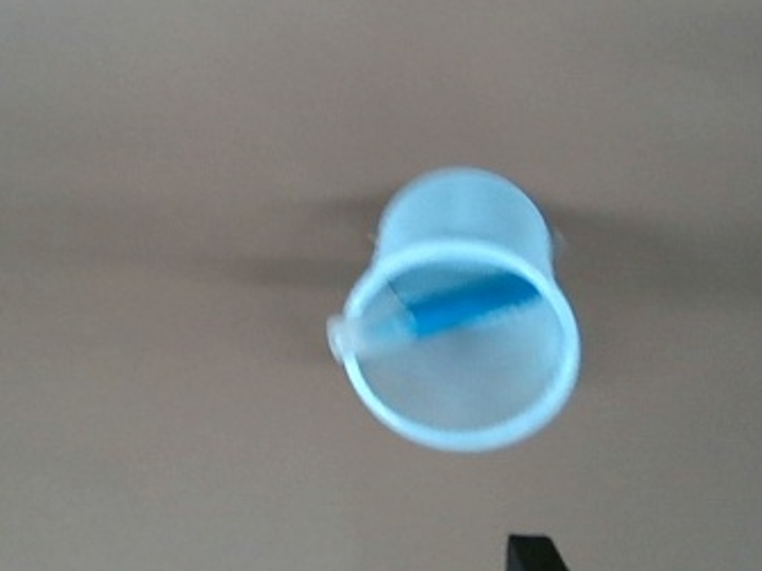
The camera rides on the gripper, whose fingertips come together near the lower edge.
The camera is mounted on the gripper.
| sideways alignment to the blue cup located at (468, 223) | right by 3 inches |
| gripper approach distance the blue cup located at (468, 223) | 8 inches |
